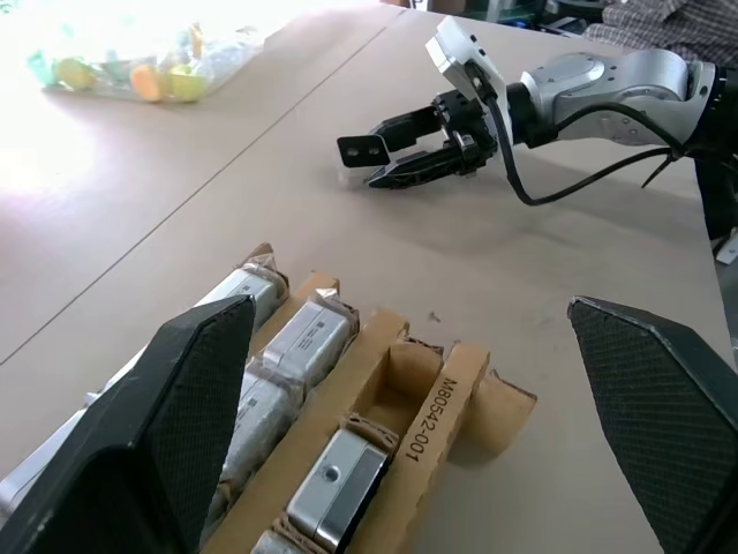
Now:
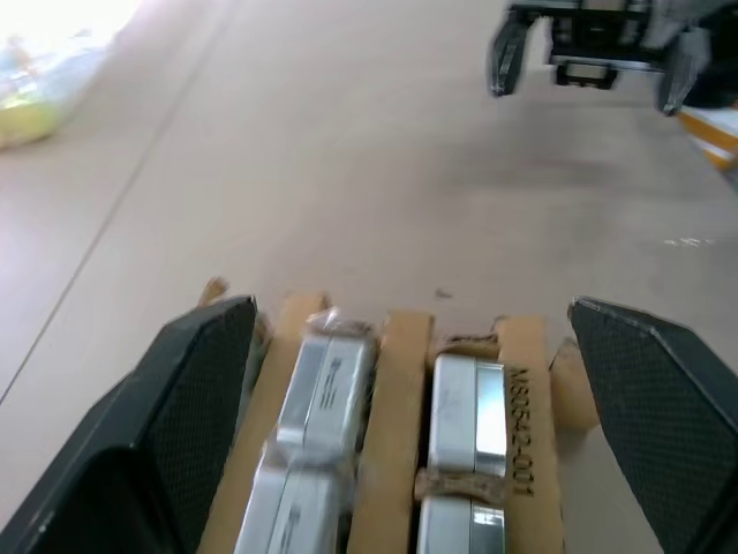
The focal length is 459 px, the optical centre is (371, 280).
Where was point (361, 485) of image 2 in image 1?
[305, 410]
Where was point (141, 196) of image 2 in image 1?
[241, 169]
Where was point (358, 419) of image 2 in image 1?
[320, 366]
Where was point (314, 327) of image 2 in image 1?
[317, 296]
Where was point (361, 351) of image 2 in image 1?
[342, 323]
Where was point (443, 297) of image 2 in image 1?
[434, 319]
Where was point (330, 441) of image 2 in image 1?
[294, 370]
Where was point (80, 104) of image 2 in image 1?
[223, 84]
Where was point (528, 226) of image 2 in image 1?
[527, 291]
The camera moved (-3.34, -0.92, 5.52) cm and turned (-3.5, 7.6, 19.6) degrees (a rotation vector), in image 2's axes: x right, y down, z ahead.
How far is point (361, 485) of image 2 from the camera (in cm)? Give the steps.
In image 1: (305, 410)
Lens distortion: small
Without the rotation = (305, 410) rotated by (3.5, -7.6, -19.6) degrees = (288, 408)
Shift in y = 408 − 485 = -77 px
Pixels from centre = 408 − 280 = 128 px
Depth = (focal length × move down − pixels from centre × move ahead) ÷ shift = (459 × (-0.92) − 128 × 5.52) ÷ (-77) = (-422.28 − 706.56) ÷ (-77) = -1128.84 ÷ (-77) = 14.7 cm
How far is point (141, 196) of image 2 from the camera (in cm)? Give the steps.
In image 1: (241, 169)
Lens distortion: small
Without the rotation = (241, 169) rotated by (3.5, -7.6, -19.6) degrees = (134, 197)
Shift in x = 134 − 141 = -7 px, too small to triangulate
Estimated depth ≈ 32.5 cm
